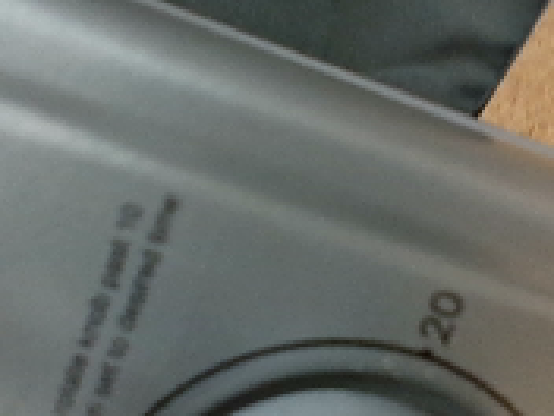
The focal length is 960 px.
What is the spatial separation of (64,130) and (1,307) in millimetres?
14

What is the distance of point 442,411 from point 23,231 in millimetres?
36

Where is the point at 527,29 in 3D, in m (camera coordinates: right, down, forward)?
(0.089, -0.063, 0.343)

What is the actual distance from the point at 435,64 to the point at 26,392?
0.969 feet

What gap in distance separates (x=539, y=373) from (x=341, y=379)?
0.016m

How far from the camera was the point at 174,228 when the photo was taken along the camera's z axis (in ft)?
0.240

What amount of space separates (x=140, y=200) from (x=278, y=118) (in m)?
0.012

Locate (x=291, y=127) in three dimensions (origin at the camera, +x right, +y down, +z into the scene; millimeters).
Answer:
(1, -6, 73)

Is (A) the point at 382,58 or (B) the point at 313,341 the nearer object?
(B) the point at 313,341

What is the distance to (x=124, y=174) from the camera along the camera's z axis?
0.236 feet

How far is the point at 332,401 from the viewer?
7.7cm

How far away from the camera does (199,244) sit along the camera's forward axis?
2.90 inches

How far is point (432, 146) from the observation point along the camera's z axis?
7.6 cm

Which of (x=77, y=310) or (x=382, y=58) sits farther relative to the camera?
(x=382, y=58)

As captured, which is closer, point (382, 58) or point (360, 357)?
point (360, 357)

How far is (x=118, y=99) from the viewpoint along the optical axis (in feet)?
0.234

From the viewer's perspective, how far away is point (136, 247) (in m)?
0.073

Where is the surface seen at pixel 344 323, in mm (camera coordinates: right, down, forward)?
(5, 9, 76)

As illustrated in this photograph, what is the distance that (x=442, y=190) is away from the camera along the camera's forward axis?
7.6 centimetres

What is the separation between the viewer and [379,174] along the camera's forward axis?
0.075 meters
